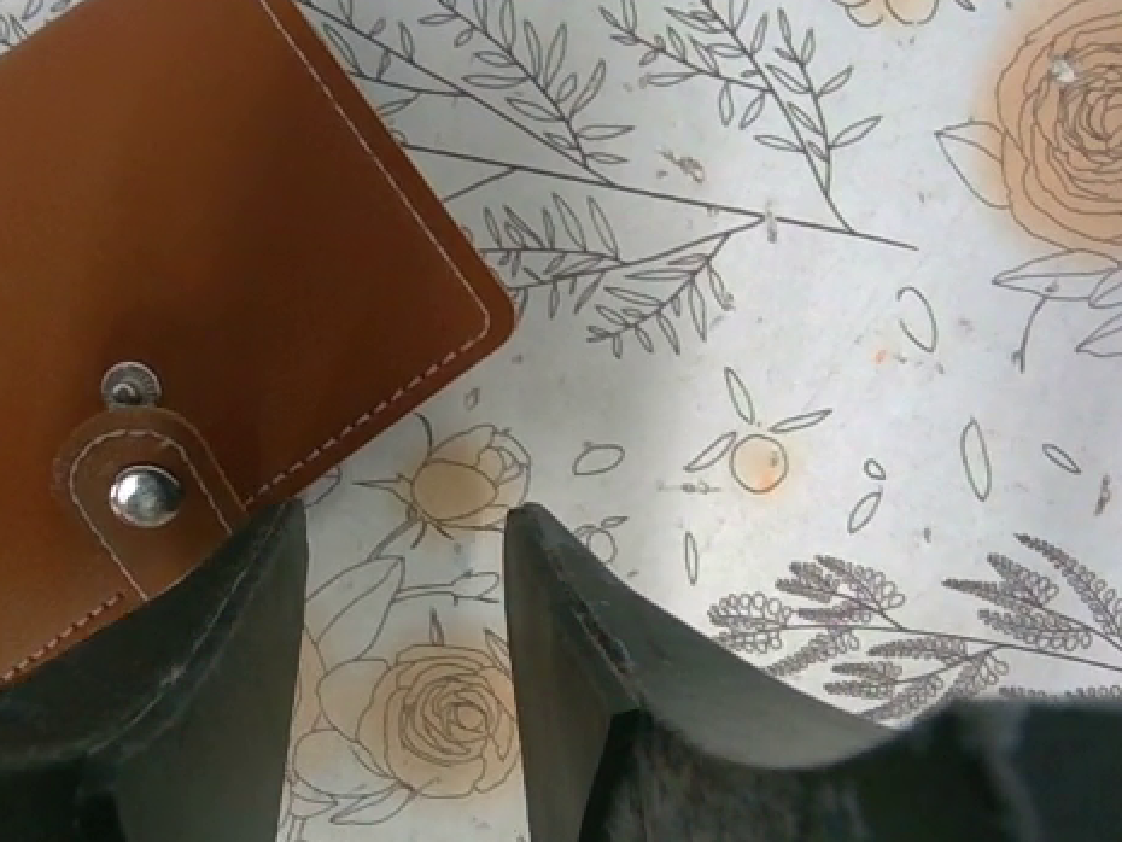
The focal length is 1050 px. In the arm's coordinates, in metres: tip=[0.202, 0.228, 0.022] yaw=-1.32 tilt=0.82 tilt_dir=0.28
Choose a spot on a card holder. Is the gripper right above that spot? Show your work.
Card holder: at (153, 213)
Where the gripper would land: (407, 508)
Error right in the image ~ -0.035 m
Error up in the image ~ 0.045 m
Image right, in the arm's axes = (cos(yaw), sin(yaw)) = (cos(-1.32), sin(-1.32)) = (0.248, -0.969)
Image up, in the arm's axes = (-sin(yaw), cos(yaw)) = (0.969, 0.248)
Move = error right * image right + error up * image up = -0.035 * (0.248, -0.969) + 0.045 * (0.969, 0.248) = (0.035, 0.045) m
Target = tip + move = (0.202, 0.228) + (0.035, 0.045) = (0.237, 0.273) m
Length of the move = sqrt(0.035**2 + 0.045**2) = 0.057 m
Lined up (within 0.02 m)? 0.057 >= 0.02, so no
